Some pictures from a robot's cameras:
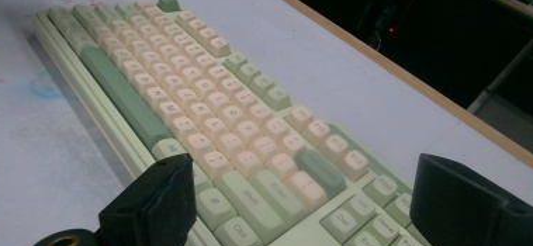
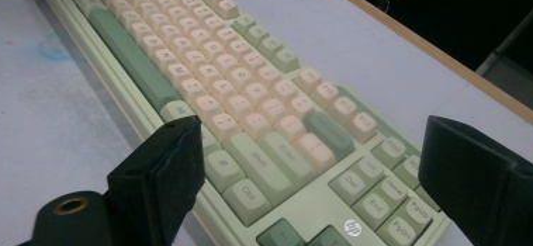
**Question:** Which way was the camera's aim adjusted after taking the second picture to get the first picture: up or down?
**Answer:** Up.

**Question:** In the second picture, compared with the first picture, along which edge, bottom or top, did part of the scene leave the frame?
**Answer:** Top.

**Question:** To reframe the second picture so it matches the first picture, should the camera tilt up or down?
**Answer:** Up.

